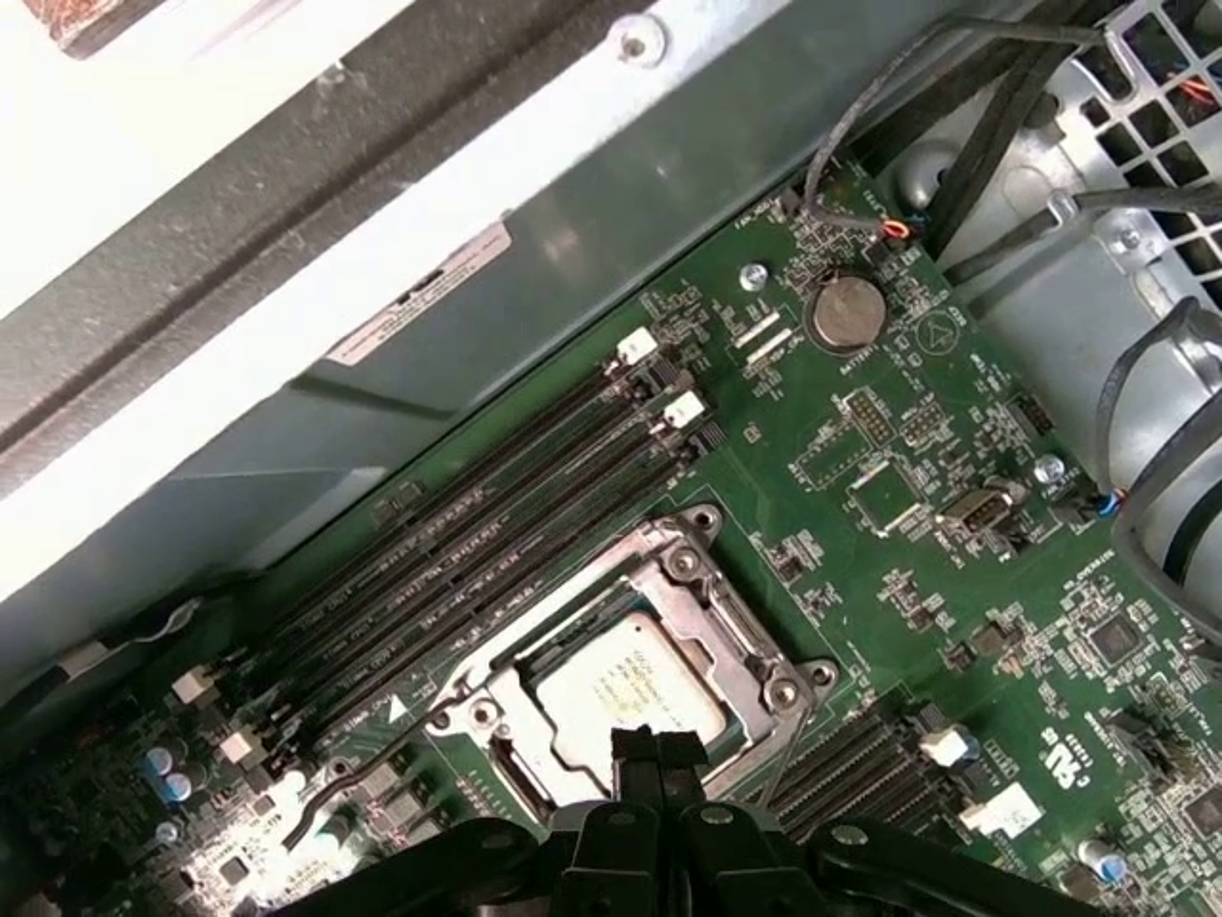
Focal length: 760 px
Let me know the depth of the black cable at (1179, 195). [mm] 204
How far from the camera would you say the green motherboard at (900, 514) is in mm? 215
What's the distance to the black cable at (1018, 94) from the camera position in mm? 217
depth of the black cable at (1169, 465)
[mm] 173
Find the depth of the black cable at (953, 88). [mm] 227
